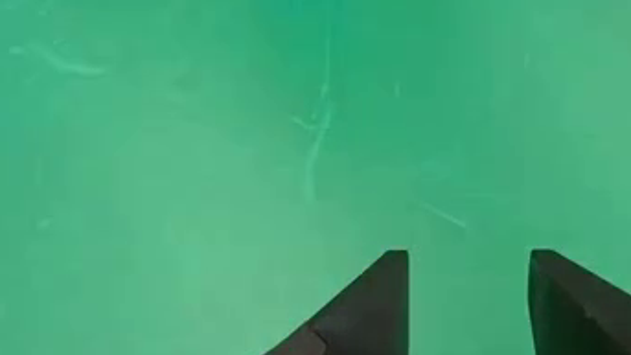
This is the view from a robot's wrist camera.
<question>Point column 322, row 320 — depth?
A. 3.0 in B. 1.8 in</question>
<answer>A. 3.0 in</answer>
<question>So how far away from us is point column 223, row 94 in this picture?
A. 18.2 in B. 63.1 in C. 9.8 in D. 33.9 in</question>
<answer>C. 9.8 in</answer>
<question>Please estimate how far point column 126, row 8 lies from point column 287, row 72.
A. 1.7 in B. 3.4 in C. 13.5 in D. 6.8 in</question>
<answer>B. 3.4 in</answer>
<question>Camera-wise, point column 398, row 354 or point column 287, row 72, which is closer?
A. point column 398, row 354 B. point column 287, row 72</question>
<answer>A. point column 398, row 354</answer>
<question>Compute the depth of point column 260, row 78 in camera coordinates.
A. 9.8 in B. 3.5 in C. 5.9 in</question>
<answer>A. 9.8 in</answer>
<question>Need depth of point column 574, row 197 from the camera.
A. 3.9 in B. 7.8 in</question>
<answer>B. 7.8 in</answer>
